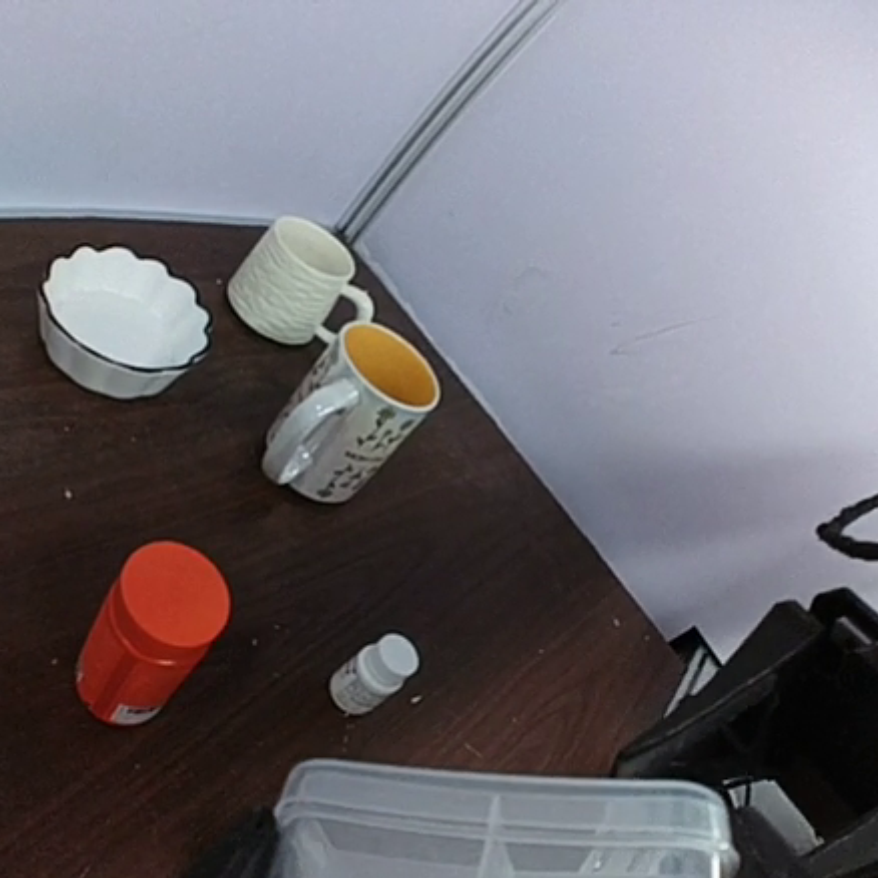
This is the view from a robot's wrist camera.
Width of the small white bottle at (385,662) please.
3.1cm
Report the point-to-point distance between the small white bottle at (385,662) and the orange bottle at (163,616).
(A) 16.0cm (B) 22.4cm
A
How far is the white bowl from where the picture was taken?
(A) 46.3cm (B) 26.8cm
A
